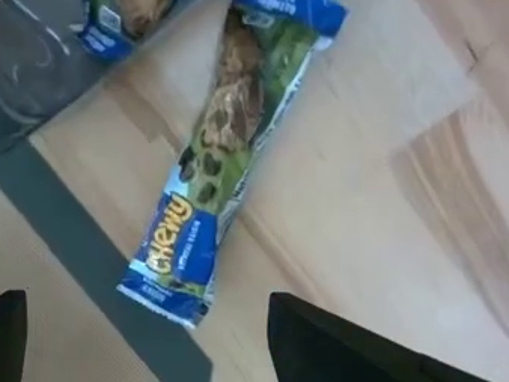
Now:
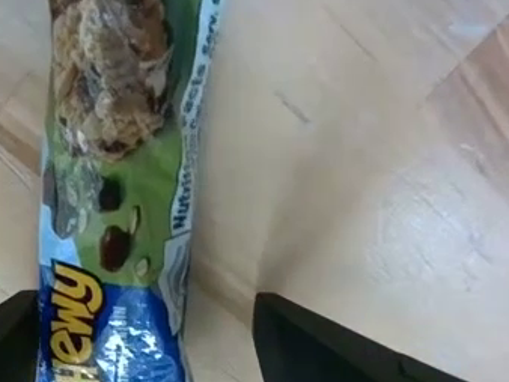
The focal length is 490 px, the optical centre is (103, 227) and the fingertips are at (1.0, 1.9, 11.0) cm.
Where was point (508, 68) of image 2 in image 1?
[429, 153]
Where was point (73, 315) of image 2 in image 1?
[172, 220]
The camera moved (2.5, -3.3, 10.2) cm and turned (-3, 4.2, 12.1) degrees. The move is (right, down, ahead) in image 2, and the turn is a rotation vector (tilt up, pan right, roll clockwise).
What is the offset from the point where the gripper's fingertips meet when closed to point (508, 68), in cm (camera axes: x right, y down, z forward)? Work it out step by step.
Match in image 1: (429, 153)
Lens distortion: small
With the camera's turn undone = (429, 153) rotated by (3, -4.2, -12.1) degrees = (359, 69)
Parallax in x = 359 - 508 = -149 px
Pixels from centre = 359 - 103 = 256 px
Depth = (focal length * move right - pixels from centre * move ahead) / parallax = (490 * 2.5 - 256 * 10.2) / (-149) = (1225 - 2611.2) / (-149) = -1386.2 / (-149) = 9.3 cm
Right of the camera = (x - centre x) * depth / focal length = (508 - 103) * 9.3 / 490 = 7.7 cm
Down from the camera = (y - centre y) * depth / focal length = (68 - 227) * 9.3 / 490 = -3.0 cm
Offset = (right, down, depth) - fingertips = (7.7, -3.0, 9.3) - (1.0, 1.9, 11.0) = (6.7, -4.9, -1.7) cm
Is that point where the fingertips would close? no
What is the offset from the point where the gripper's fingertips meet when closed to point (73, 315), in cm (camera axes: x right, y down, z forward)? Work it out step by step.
Match in image 1: (172, 220)
Lens distortion: small
With the camera's turn undone = (172, 220) rotated by (3, -4.2, -12.1) degrees = (130, 184)
Parallax in y = 184 - 315 = -131 px
Pixels from centre = 184 - 227 = -43 px
Depth = (focal length * move down - pixels from centre * move ahead) / parallax = (490 * (-3.3) - (-43) * 10.2) / (-131) = (-1617 - (-438.6)) / (-131) = -1178.4 / (-131) = 9.0 cm
Right of the camera = (x - centre x) * depth / focal length = (73 - 103) * 9.0 / 490 = -0.6 cm
Down from the camera = (y - centre y) * depth / focal length = (315 - 227) * 9.0 / 490 = 1.6 cm
Offset = (right, down, depth) - fingertips = (-0.6, 1.6, 9.0) - (1.0, 1.9, 11.0) = (-1.6, -0.3, -2.0) cm
Is that point where the fingertips would close? yes
